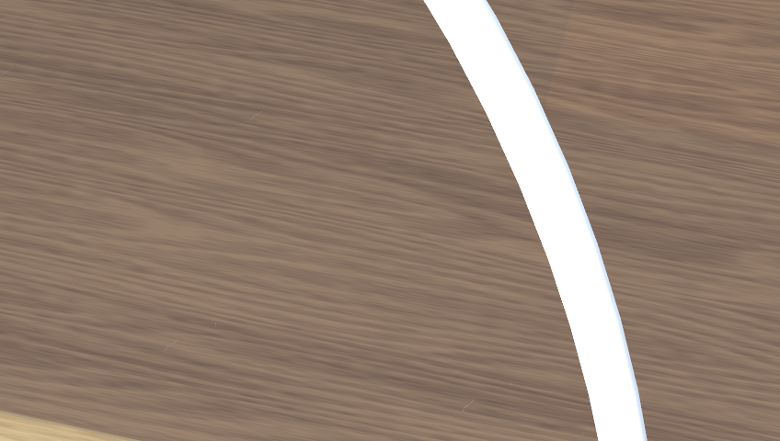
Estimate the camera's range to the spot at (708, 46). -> around 1.767 m
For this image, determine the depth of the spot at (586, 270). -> around 0.231 m
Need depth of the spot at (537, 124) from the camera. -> around 0.223 m
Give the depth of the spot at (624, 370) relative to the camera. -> around 0.242 m
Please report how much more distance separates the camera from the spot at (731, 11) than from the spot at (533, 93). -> around 1.580 m
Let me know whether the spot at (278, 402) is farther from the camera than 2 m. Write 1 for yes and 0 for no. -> 0
